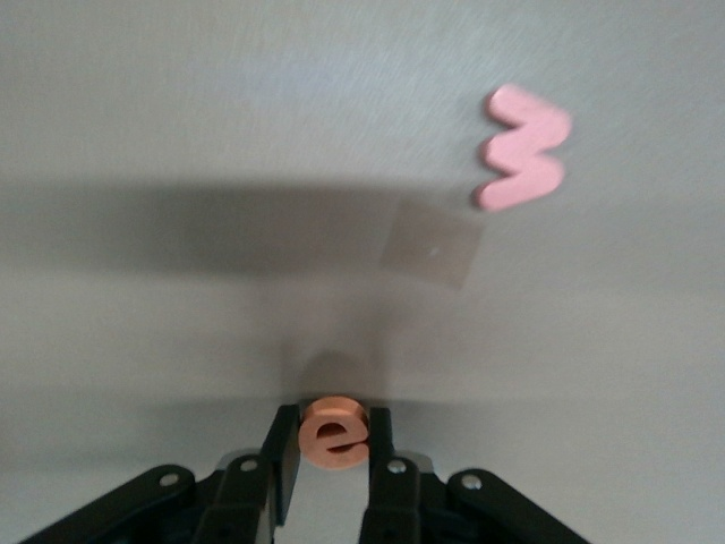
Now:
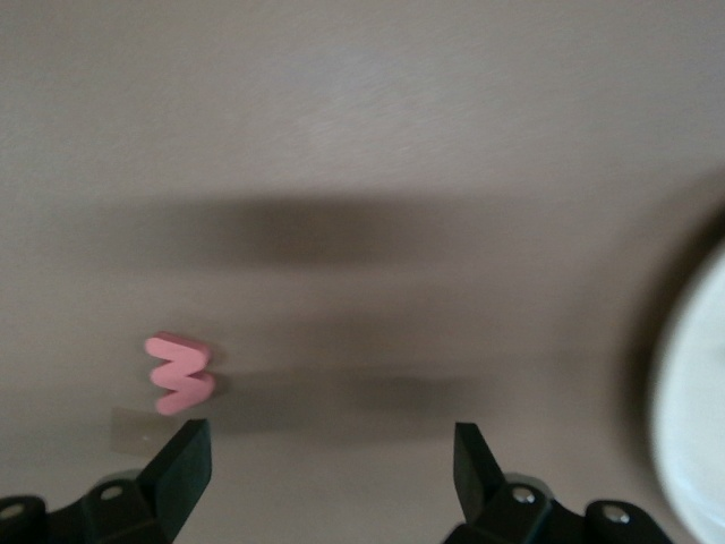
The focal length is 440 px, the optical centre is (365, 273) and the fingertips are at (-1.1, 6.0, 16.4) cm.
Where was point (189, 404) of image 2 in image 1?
[530, 194]
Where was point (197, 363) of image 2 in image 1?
[556, 134]
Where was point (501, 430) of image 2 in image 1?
out of view
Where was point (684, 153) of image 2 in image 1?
out of view
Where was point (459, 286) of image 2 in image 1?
out of view
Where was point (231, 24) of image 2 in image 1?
out of view
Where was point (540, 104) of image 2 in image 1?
out of view
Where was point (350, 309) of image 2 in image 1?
out of view
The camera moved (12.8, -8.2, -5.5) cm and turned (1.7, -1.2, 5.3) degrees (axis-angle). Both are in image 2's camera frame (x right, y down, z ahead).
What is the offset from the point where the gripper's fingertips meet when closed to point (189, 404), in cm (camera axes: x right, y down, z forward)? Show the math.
In image 1: (530, 194)
Lens distortion: small
Without the rotation = (530, 194) rotated by (-1.7, 1.2, -5.3) degrees = (532, 191)
Parallax in x = 532 − 189 = 343 px
Pixels from centre = 532 − 365 = 167 px
Depth = (focal length × move right − pixels from centre × move ahead) ÷ parallax = (440 × 12.8 − 167 × (-5.5)) ÷ 343 = (5632 − (-918.5)) ÷ 343 = 6550.5 ÷ 343 = 19.1 cm
Right of the camera = (x − centre x) × depth ÷ focal length = (189 − 365) × 19.1 ÷ 440 = -7.6 cm
Down from the camera = (y − centre y) × depth ÷ focal length = (404 − 273) × 19.1 ÷ 440 = 5.7 cm
Offset = (right, down, depth) − fingertips = (-7.6, 5.7, 19.1) − (-1.1, 6.0, 16.4) = (-6.5, -0.3, 2.7) cm
Between the fingers? no
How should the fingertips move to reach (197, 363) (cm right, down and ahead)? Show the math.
In image 1: (556, 134)
Lens distortion: small
Without the rotation = (556, 134) rotated by (-1.7, 1.2, -5.3) degrees = (552, 130)
Parallax in x = 552 − 197 = 355 px
Pixels from centre = 552 − 365 = 187 px
Depth = (focal length × move right − pixels from centre × move ahead) ÷ parallax = (440 × 12.8 − 187 × (-5.5)) ÷ 355 = (5632 − (-1028.5)) ÷ 355 = 6660.5 ÷ 355 = 18.8 cm
Right of the camera = (x − centre x) × depth ÷ focal length = (197 − 365) × 18.8 ÷ 440 = -7.2 cm
Down from the camera = (y − centre y) × depth ÷ focal length = (363 − 273) × 18.8 ÷ 440 = 3.8 cm
Offset = (right, down, depth) − fingertips = (-7.2, 3.8, 18.8) − (-1.1, 6.0, 16.4) = (-6.1, -2.2, 2.4) cm
Between the fingers? no
